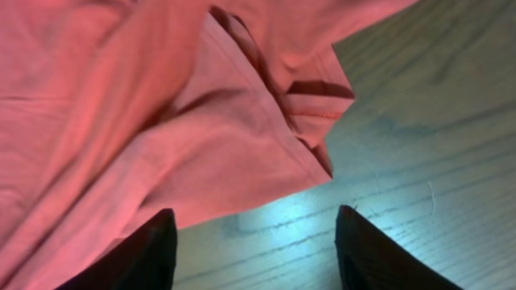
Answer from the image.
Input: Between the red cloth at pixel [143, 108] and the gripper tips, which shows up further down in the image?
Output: The gripper tips.
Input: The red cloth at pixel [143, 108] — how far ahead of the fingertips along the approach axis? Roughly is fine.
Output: 18 cm.
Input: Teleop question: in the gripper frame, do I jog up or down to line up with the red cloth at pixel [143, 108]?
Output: Down.
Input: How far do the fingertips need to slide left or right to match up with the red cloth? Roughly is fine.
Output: 10 cm left.
